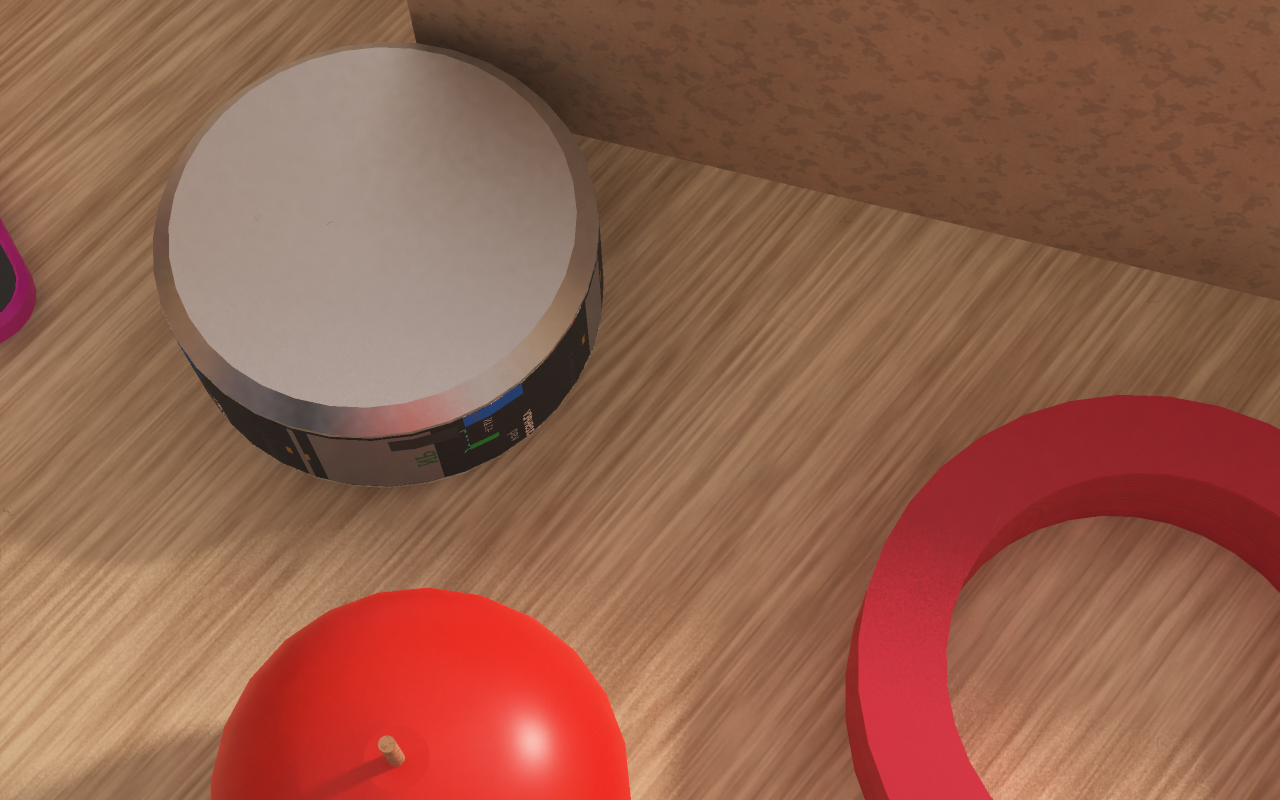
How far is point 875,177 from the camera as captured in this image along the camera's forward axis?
14.29 inches

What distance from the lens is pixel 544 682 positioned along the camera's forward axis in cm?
27.8

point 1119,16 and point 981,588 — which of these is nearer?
point 1119,16

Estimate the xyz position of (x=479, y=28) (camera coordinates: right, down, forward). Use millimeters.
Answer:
(-32, -74, 353)

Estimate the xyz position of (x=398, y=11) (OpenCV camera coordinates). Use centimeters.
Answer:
(-5.4, -8.6, 39.4)

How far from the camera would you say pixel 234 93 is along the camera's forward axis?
1.266 feet

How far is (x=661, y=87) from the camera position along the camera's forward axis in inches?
13.96

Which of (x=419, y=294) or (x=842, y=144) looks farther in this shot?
(x=842, y=144)

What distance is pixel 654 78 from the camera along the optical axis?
352 millimetres

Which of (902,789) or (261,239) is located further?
(261,239)

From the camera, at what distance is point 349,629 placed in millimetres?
281

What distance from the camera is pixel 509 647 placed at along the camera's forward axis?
28.0cm

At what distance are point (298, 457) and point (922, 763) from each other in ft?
0.425

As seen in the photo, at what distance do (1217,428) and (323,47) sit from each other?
0.673 ft

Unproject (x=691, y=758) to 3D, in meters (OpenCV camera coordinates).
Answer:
(0.010, 0.066, 0.328)

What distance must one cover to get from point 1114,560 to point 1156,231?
0.218 feet

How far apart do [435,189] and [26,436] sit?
9.9 cm

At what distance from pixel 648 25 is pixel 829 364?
77mm

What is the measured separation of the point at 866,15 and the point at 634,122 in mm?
70

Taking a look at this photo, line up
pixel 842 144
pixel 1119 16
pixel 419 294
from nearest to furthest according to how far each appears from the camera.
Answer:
pixel 1119 16, pixel 419 294, pixel 842 144

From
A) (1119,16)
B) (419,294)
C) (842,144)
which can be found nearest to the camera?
(1119,16)

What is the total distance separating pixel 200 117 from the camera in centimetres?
38.4

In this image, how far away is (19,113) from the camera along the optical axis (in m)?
0.385
